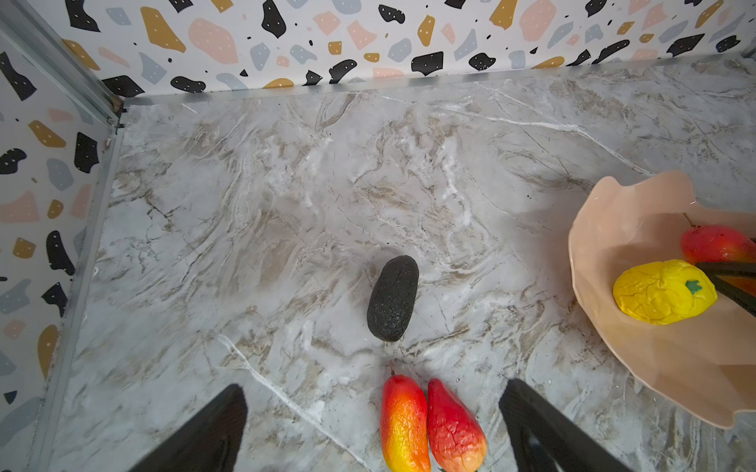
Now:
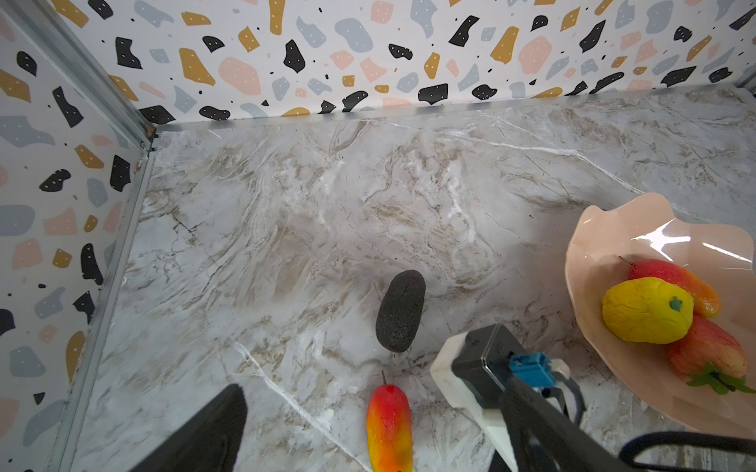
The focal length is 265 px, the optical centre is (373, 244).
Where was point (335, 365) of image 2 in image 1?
[325, 356]
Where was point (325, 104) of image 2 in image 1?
[310, 74]
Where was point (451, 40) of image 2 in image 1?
[448, 1]
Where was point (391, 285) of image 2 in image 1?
[383, 272]
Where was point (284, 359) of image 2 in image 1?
[271, 351]
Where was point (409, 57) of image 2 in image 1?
[401, 20]
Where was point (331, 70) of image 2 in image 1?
[315, 36]
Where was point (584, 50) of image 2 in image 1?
[589, 14]
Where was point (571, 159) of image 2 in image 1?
[571, 135]
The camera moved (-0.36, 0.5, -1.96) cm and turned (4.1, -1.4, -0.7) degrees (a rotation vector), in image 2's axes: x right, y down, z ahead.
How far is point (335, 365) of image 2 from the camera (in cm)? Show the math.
Match in image 1: (325, 356)
Lens distortion: small, but non-square pixels can throw off triangulation
Estimated depth ≈ 30.6 cm
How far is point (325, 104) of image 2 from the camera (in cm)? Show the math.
Match in image 1: (310, 74)
Lens distortion: small, but non-square pixels can throw off triangulation
Estimated depth ≈ 48.7 cm
